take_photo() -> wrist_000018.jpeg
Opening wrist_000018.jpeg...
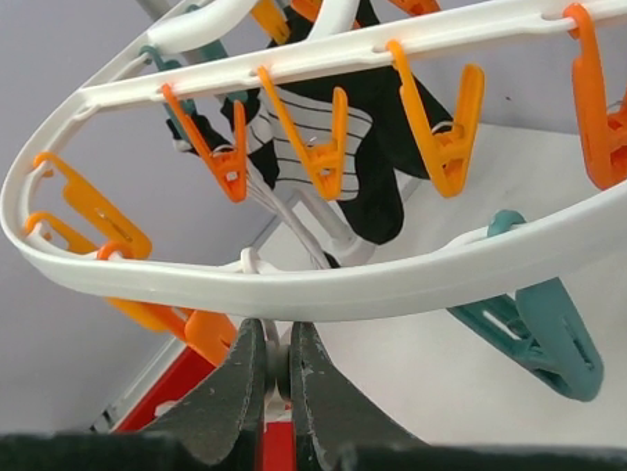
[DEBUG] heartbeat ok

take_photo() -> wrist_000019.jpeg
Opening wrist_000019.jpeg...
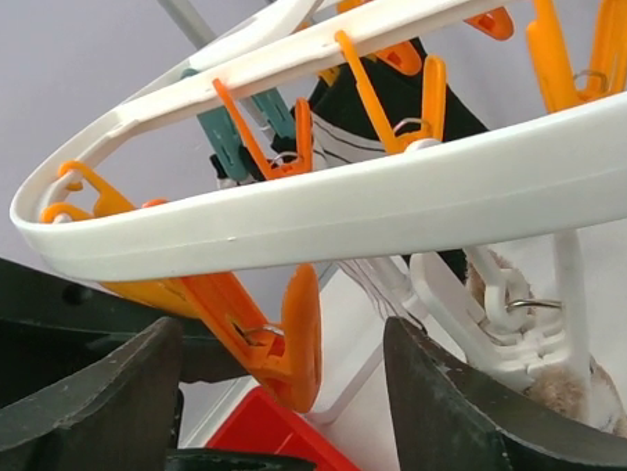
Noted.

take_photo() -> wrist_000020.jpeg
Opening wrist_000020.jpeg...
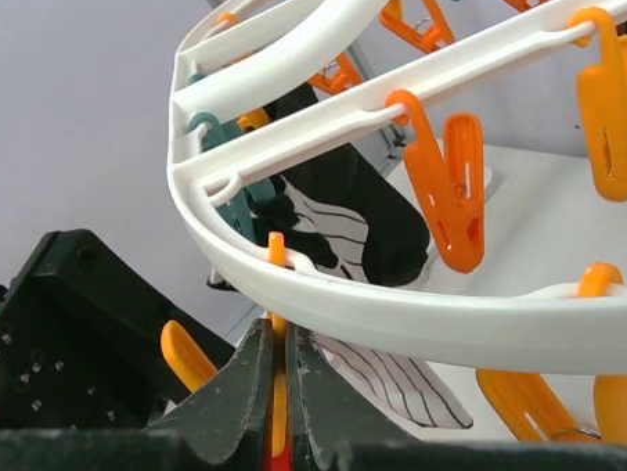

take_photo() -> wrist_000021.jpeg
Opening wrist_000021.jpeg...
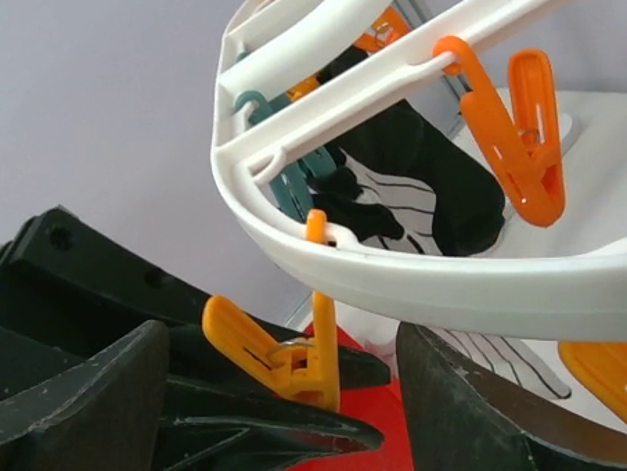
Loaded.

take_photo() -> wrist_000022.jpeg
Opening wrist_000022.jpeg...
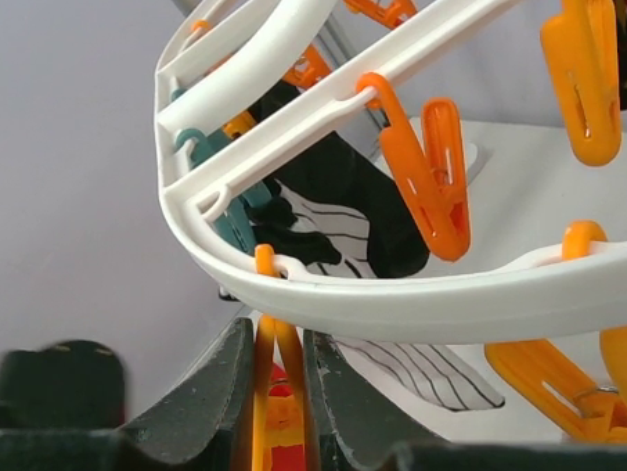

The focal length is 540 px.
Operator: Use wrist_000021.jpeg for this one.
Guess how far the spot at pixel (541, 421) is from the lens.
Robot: 8.1cm.
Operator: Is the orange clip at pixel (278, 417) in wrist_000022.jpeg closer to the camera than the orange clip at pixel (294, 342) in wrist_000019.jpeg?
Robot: Yes.
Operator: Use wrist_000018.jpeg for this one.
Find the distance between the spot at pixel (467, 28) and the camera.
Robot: 18.7cm.
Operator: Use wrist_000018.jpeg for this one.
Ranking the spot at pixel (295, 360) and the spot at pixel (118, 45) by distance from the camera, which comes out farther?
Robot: The spot at pixel (118, 45).
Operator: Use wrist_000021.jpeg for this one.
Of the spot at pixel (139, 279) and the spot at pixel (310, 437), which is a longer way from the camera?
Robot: The spot at pixel (139, 279).
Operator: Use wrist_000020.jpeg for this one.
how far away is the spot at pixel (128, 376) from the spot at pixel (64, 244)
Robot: 5.6cm.
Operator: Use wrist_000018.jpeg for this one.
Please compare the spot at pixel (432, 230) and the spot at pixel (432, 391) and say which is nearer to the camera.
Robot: The spot at pixel (432, 391).
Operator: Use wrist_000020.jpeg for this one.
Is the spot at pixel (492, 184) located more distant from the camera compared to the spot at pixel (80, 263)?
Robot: Yes.
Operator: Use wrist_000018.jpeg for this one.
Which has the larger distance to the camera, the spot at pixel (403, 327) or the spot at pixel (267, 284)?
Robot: The spot at pixel (403, 327).
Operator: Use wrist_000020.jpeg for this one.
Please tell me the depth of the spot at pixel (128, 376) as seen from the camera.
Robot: 20.2cm.
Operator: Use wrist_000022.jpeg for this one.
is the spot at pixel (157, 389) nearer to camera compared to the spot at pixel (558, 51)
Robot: No.
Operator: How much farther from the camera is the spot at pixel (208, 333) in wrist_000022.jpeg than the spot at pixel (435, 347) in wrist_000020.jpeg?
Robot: 73.8cm.
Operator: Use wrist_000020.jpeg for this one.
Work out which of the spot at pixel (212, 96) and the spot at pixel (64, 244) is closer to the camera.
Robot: The spot at pixel (64, 244).
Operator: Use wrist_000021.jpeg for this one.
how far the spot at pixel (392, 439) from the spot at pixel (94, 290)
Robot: 44.6cm.
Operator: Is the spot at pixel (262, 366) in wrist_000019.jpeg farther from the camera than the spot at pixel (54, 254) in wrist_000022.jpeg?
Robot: No.
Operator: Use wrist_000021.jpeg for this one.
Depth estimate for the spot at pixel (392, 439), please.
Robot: 54.3cm.
